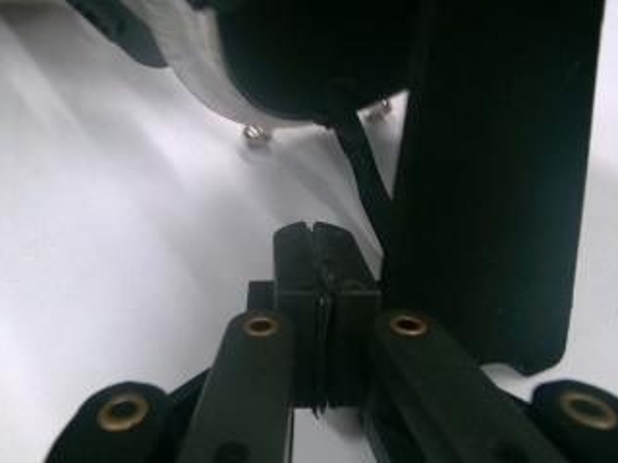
**Please identify which of pixel (557, 284) and pixel (615, 373) is nearest the camera.**
pixel (557, 284)

**pixel (151, 54) or pixel (323, 440) nearer to camera**
pixel (323, 440)

**Work out how far pixel (168, 242) is from the camera's viewpoint. Measure in cm.**
14.7 centimeters

